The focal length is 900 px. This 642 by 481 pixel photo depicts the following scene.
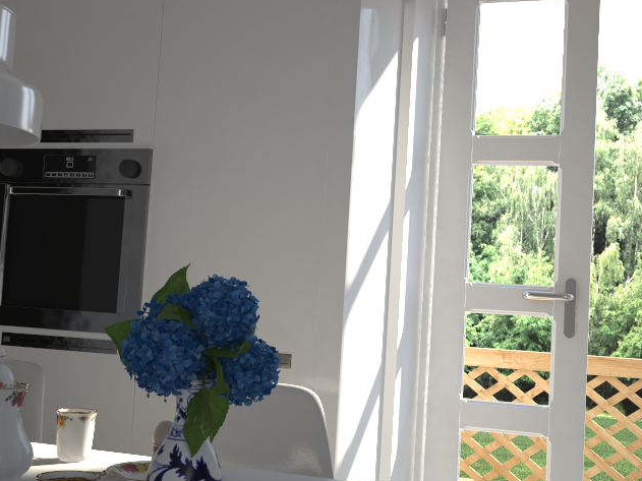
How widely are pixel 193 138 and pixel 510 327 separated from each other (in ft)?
31.4

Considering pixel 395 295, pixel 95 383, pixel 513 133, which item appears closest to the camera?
pixel 95 383

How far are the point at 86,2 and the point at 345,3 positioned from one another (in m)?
0.94

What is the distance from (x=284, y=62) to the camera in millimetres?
2841

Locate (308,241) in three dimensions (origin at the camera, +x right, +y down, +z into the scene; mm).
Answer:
(-37, 3, 2762)

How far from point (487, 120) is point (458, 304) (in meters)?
9.12

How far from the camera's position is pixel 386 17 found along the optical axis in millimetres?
3041

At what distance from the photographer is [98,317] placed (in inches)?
117

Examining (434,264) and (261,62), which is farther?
(434,264)

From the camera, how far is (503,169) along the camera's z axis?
39.7ft

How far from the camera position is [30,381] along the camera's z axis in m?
2.24

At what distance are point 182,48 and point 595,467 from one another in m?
3.68

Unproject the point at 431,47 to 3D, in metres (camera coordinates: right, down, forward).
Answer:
(0.44, -0.76, 3.52)

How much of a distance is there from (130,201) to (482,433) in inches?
279

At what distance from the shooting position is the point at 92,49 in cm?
308

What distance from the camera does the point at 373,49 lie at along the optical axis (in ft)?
9.57

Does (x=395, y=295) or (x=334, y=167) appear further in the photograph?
(x=395, y=295)

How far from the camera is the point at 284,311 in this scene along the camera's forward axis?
2.77 m

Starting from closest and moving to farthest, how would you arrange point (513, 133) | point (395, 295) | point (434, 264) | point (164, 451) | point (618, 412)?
point (164, 451), point (395, 295), point (434, 264), point (618, 412), point (513, 133)

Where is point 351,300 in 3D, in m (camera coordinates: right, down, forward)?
(0.09, 0.18, 2.78)

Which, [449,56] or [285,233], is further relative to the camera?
[449,56]

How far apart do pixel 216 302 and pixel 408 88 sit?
6.83 feet

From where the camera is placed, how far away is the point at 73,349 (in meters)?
3.00
